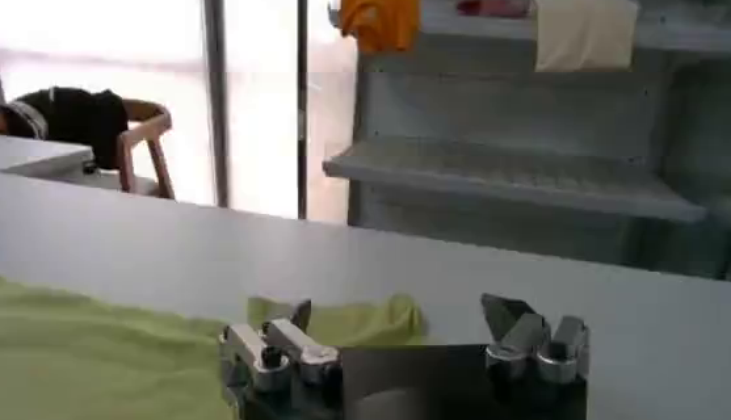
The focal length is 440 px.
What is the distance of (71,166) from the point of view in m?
0.880

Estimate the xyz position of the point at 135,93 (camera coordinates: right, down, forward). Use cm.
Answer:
(-102.0, -51.6, 199.2)

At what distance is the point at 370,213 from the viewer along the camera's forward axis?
1.529 m

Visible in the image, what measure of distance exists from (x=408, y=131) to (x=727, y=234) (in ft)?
2.925

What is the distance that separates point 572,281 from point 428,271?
6.14 inches

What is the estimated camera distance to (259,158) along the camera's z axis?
188.9 centimetres

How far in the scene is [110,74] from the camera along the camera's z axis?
199.6 centimetres

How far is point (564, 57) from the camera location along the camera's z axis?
90.8 cm

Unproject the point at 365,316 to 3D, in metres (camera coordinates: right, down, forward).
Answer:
(0.001, 0.094, 0.382)

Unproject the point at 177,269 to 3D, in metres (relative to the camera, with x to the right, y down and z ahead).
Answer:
(-0.189, 0.061, 0.448)

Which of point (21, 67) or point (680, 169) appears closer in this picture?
point (680, 169)

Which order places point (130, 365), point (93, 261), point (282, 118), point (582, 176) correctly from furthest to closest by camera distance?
point (282, 118), point (582, 176), point (93, 261), point (130, 365)

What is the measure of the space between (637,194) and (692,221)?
12.6cm

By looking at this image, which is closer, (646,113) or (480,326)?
(480,326)

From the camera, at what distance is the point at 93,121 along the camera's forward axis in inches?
68.42

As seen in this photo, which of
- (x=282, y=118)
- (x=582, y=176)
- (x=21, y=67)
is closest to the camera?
(x=582, y=176)

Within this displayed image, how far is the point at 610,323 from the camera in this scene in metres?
0.384

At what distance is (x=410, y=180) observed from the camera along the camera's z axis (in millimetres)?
1074

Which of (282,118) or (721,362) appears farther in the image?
(282,118)

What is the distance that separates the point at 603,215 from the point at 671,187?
0.750 ft

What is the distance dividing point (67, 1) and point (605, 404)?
2429mm

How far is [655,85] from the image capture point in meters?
1.182

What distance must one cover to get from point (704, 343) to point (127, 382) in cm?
46.0
